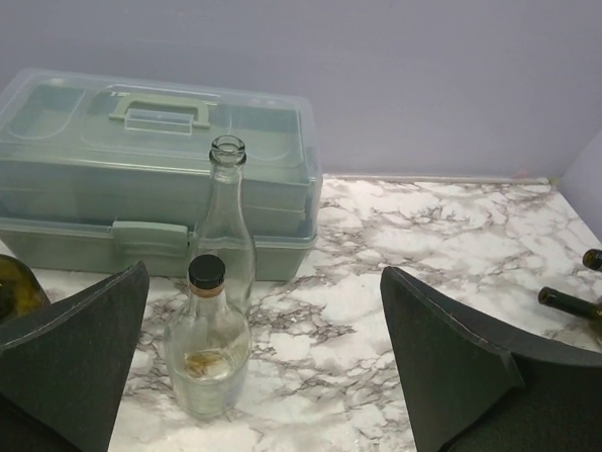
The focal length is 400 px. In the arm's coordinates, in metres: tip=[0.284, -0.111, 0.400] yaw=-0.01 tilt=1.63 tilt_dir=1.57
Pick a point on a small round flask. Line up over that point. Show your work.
Small round flask: pixel (209, 353)
Going straight down, the gripper lands: below the picture
Error right in the picture ≈ -0.027 m
Error up in the picture ≈ 0.079 m
Picture right, in the arm's axes = (cos(yaw), sin(yaw)) = (cos(-0.01), sin(-0.01)) = (1.000, -0.010)
Picture up, in the arm's axes = (-sin(yaw), cos(yaw)) = (0.010, 1.000)
Move = error right * picture right + error up * picture up = -0.027 * (1.000, -0.010) + 0.079 * (0.010, 1.000) = (-0.026, 0.079) m
Target = tip + move = (0.284, -0.111) + (-0.026, 0.079) = (0.258, -0.032) m
Length of the move = sqrt((-0.026)^2 + 0.079^2) = 0.083 m
Already lined up (within 0.02 m)? 0.083 >= 0.02, so no
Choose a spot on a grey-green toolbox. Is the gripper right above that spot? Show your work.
Grey-green toolbox: pixel (77, 181)
Going straight down, the gripper lands: below the picture
Error right in the picture ≈ -0.200 m
Error up in the picture ≈ 0.256 m
Picture right, in the arm's axes = (cos(yaw), sin(yaw)) = (cos(-0.01), sin(-0.01)) = (1.000, -0.010)
Picture up, in the arm's axes = (-sin(yaw), cos(yaw)) = (0.010, 1.000)
Move = error right * picture right + error up * picture up = -0.200 * (1.000, -0.010) + 0.256 * (0.010, 1.000) = (-0.197, 0.258) m
Target = tip + move = (0.284, -0.111) + (-0.197, 0.258) = (0.087, 0.147) m
Length of the move = sqrt((-0.197)^2 + 0.258^2) = 0.325 m
Lined up (within 0.02 m)? 0.325 >= 0.02, so no
